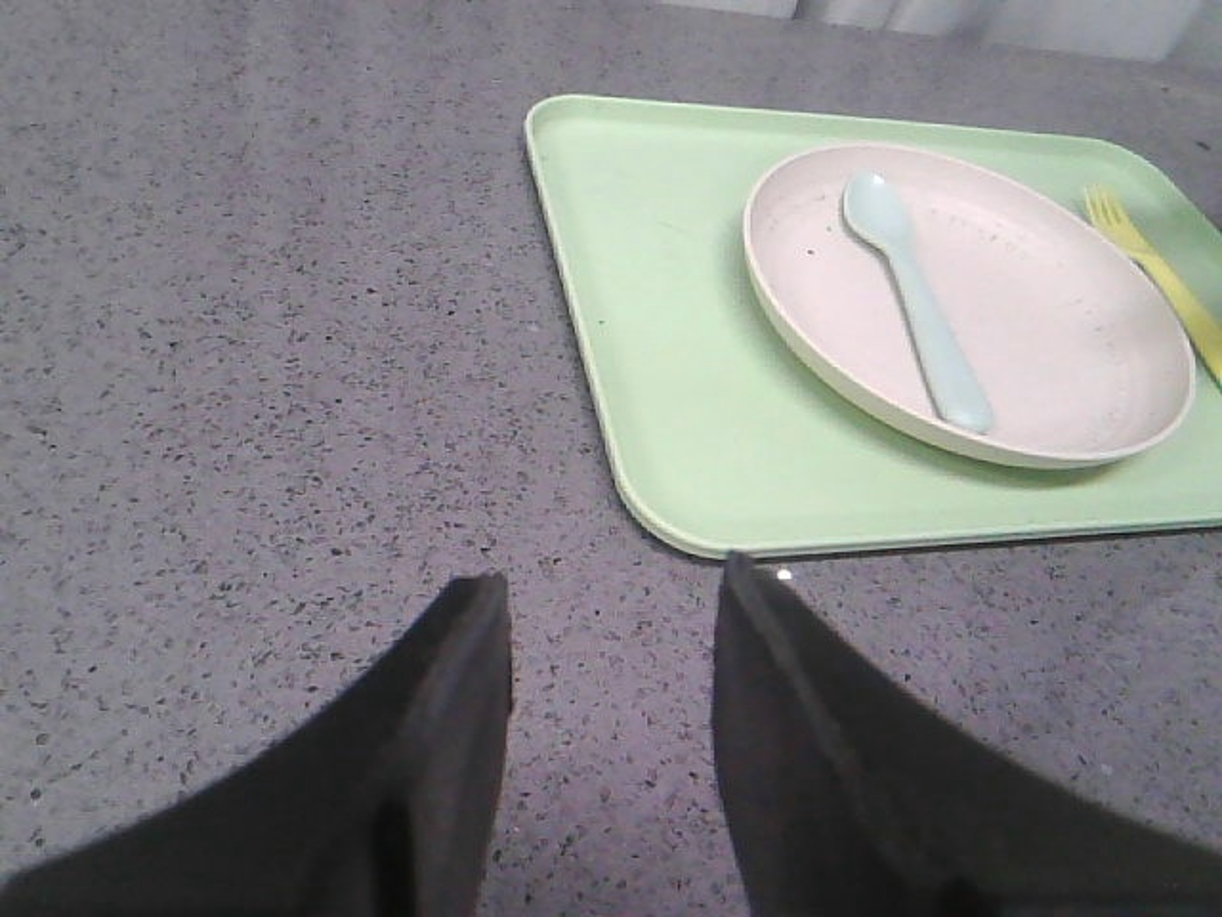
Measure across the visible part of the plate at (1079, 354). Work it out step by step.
Real size: about 19.2 cm
Opposite edges: (749, 201), (1181, 417)
Size in the image = sqrt((1181 - 749)^2 + (417 - 201)^2) = 483 px
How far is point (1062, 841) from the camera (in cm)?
6.3
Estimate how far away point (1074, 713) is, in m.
0.303
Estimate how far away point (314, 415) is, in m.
0.316
